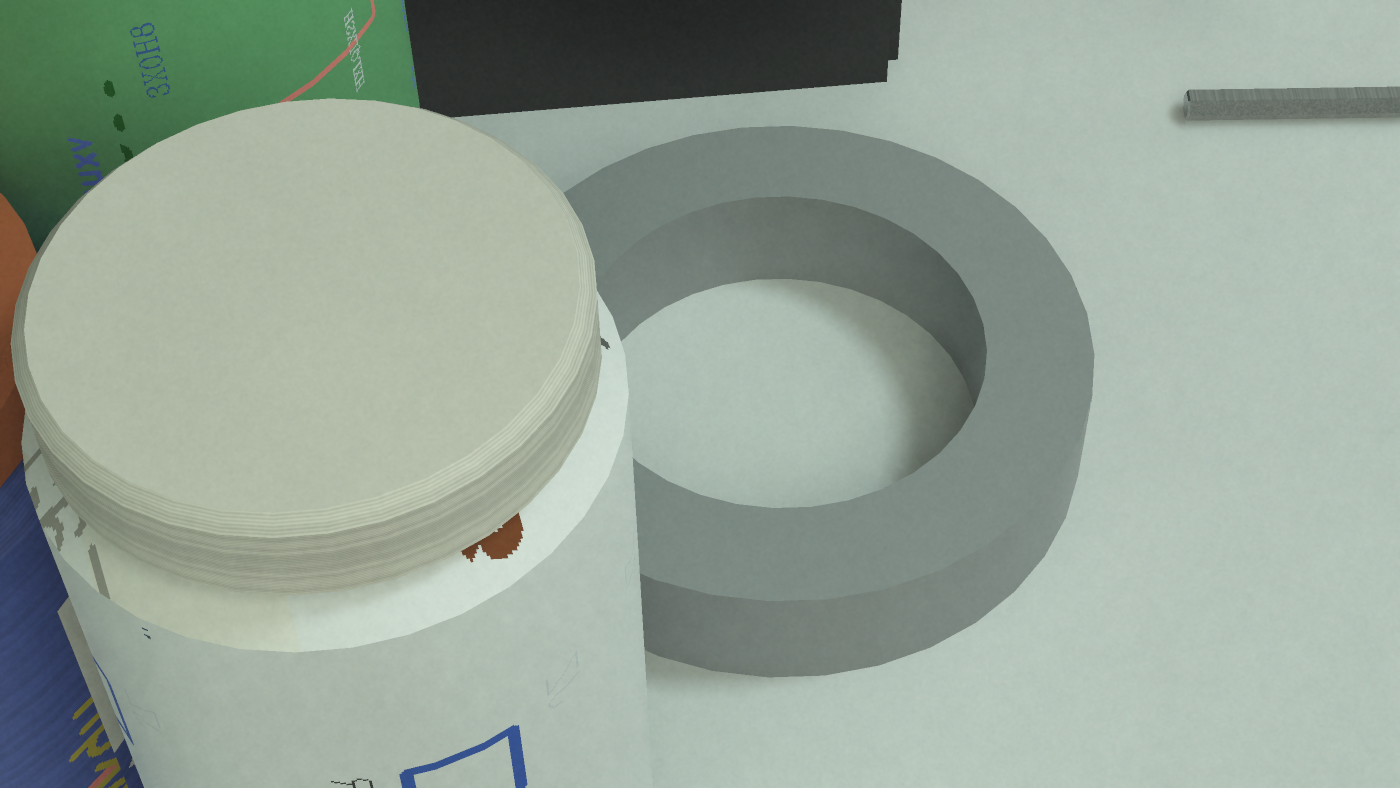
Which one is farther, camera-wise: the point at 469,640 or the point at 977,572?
The point at 977,572

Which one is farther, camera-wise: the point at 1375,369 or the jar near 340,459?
The point at 1375,369

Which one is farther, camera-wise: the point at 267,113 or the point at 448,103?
The point at 448,103

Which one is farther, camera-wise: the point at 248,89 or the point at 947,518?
The point at 947,518

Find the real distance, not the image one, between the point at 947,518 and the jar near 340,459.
17.3 cm

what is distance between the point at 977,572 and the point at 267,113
17.0 cm

